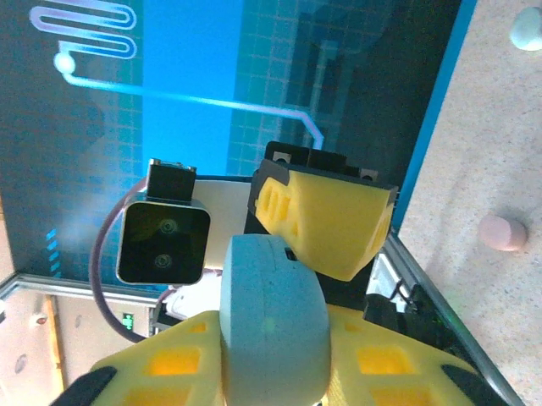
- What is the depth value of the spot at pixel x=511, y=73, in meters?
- 0.460 m.
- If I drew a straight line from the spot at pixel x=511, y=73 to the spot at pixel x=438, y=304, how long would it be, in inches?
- 14.4 in.
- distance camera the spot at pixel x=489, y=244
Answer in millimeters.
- 421 mm.
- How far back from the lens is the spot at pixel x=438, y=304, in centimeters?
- 54.6 cm.
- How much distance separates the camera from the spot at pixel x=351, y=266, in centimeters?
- 9.1 cm.
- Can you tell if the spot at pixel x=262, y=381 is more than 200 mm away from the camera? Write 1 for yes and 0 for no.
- 0
